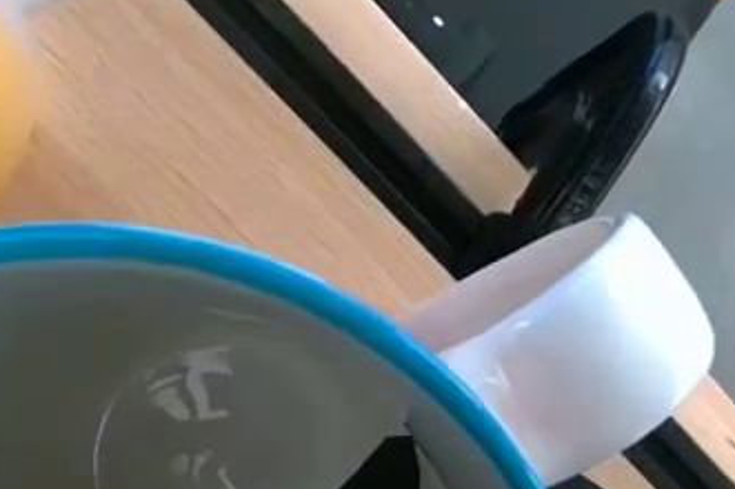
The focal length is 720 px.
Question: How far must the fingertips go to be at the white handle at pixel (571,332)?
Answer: Estimated at 37 millimeters.

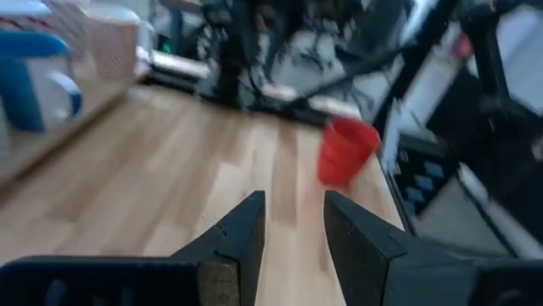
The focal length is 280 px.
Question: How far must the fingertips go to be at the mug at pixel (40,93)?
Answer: Estimated at 357 millimeters.

